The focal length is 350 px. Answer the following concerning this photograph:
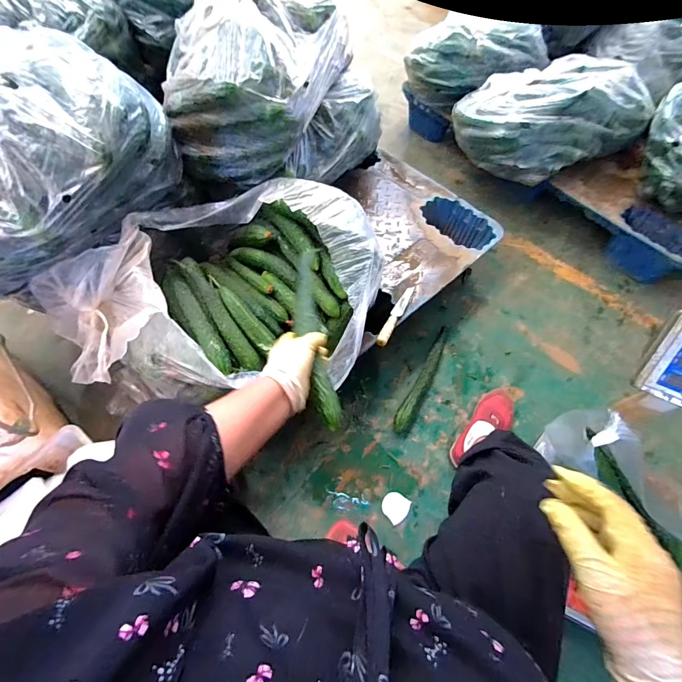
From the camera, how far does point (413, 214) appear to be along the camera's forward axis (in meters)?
1.061

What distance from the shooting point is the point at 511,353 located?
1018 mm

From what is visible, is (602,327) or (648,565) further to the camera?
(602,327)

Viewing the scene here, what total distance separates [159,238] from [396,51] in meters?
1.879

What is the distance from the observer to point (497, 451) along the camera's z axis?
578 millimetres

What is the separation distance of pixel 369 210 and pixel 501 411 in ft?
2.219

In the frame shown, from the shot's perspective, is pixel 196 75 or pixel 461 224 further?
pixel 461 224

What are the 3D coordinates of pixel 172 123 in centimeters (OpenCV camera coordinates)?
(-36.8, -47.5, 77.6)

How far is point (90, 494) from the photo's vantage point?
268 mm

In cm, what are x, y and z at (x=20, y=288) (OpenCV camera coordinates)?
(-61.8, -10.2, 68.3)

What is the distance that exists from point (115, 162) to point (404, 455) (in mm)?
842

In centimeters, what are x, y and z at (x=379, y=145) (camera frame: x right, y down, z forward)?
(16.1, -81.4, 147.9)

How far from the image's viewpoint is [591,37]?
1277mm

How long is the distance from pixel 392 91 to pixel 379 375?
146.3cm

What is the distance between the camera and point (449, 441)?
0.891m

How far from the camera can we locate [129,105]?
61.6 centimetres

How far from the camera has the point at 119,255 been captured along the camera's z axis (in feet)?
2.154

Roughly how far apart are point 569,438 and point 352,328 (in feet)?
1.381

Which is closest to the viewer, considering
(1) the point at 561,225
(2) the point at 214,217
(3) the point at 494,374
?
(2) the point at 214,217

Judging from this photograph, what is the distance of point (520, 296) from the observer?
1094 millimetres

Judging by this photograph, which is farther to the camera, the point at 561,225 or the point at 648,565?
the point at 561,225

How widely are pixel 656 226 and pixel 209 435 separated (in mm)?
1406

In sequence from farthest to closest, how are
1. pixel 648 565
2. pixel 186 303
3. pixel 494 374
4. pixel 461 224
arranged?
pixel 461 224 > pixel 494 374 > pixel 186 303 > pixel 648 565
